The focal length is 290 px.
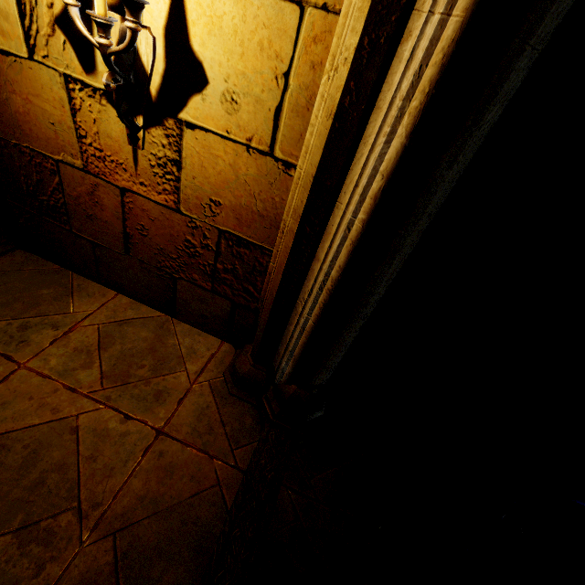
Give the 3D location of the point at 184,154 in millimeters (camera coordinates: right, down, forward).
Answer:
(-677, -866, 1828)

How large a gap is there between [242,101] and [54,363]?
2.29 m

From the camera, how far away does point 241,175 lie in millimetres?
1792

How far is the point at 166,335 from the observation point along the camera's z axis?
8.75 ft

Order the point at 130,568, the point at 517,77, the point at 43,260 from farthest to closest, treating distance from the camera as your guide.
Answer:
the point at 43,260 > the point at 130,568 > the point at 517,77

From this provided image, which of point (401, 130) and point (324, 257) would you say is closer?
point (401, 130)

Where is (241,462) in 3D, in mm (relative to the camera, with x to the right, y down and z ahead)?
(-360, 1210, 2076)

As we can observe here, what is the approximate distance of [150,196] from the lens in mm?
2094

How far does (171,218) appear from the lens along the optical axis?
2148 millimetres

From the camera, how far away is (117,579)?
152 cm

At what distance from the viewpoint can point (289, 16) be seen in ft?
4.27

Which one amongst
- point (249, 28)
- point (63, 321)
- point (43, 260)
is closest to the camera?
point (249, 28)

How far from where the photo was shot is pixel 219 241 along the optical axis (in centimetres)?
213

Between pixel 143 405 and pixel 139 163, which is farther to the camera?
pixel 143 405

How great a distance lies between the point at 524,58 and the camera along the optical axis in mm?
919

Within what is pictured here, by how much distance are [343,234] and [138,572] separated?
2.08 metres

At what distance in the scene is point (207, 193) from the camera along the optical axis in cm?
194

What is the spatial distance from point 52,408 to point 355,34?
2.72 meters

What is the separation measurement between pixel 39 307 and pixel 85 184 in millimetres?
1176

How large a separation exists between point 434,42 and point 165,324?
269 cm

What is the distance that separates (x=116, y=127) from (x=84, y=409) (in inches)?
75.3

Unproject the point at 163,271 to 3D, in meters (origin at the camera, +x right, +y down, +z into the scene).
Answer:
(-1.10, -0.18, 2.49)

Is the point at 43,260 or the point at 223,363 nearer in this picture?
the point at 223,363
